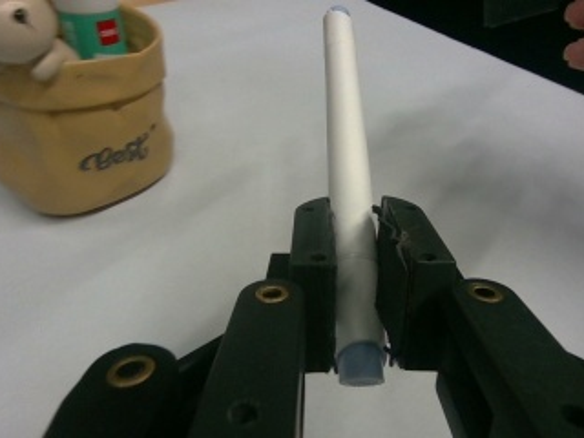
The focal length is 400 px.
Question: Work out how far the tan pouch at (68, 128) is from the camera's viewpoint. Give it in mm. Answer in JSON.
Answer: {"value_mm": 169}

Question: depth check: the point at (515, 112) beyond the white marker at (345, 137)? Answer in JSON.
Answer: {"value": true}

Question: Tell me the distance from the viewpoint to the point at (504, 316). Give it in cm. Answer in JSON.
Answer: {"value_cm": 6.2}

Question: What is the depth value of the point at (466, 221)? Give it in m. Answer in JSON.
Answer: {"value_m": 0.242}

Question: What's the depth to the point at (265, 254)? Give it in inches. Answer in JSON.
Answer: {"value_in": 8.0}

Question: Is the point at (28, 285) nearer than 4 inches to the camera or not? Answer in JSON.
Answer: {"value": false}

